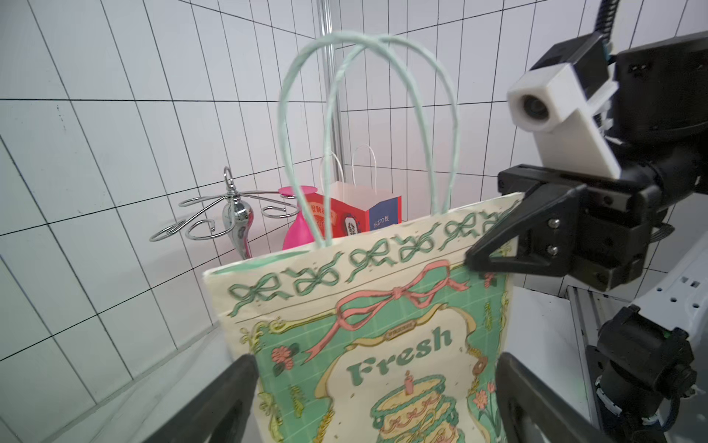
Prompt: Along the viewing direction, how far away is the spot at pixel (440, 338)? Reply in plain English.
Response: The spot at pixel (440, 338) sits about 17.5 cm away.

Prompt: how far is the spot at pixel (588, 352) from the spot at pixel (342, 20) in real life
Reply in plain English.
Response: It's about 100.7 cm.

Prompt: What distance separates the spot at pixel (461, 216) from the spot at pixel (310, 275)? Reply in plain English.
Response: roughly 9.9 cm

